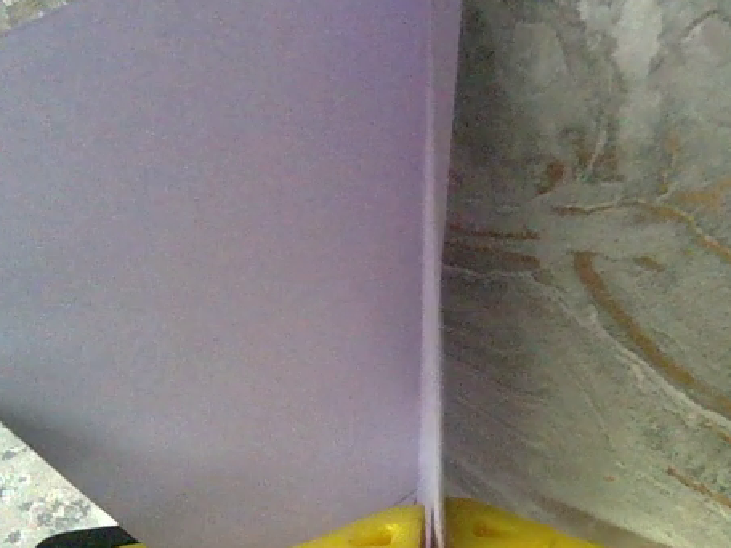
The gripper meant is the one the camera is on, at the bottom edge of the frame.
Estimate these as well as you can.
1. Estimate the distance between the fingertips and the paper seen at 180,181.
64 millimeters
